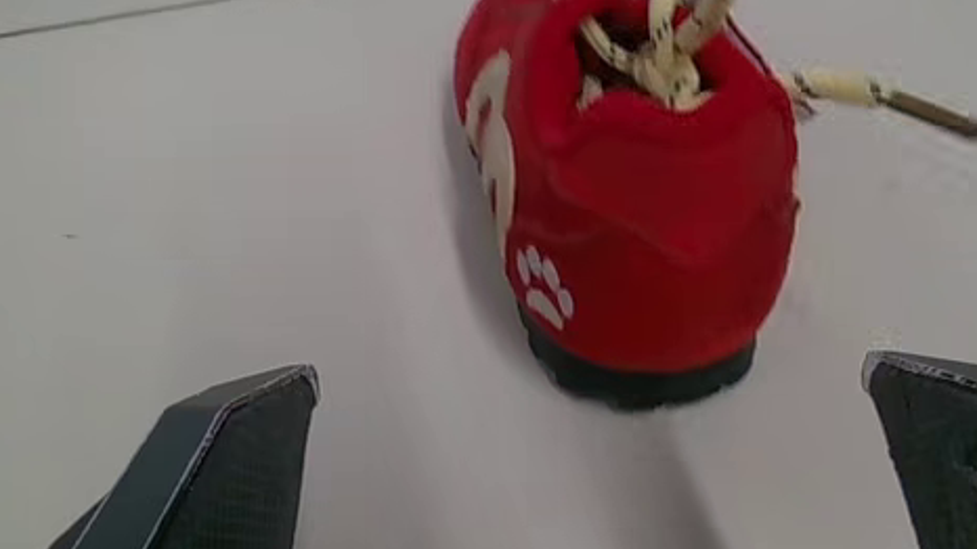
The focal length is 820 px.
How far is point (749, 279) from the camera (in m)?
0.15
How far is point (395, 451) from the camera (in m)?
0.16
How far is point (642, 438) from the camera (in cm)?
16.0
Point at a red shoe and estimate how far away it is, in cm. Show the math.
Pixel: (646, 214)
Opposite edges: (494, 210), (793, 122)
Span in pixels = sqrt((793 - 494)^2 + (210 - 122)^2) = 312 px
Actual span ≈ 5.8 cm
Distance = focal length * actual span / span in pixels = 820 * 5.8 / 312 = 15.2 cm
